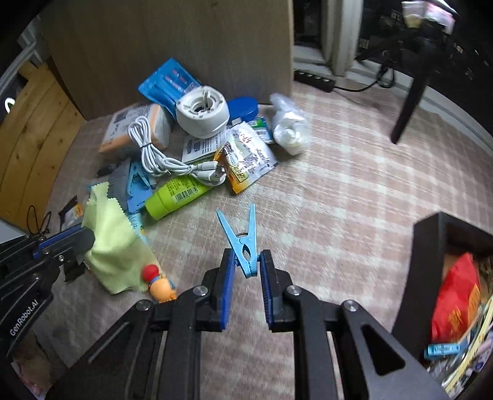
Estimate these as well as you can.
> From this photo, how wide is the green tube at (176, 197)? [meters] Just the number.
0.033
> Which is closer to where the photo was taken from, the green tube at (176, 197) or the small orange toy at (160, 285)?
small orange toy
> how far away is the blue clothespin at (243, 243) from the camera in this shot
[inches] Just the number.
4.7
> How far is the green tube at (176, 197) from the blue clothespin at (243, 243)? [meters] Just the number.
0.109
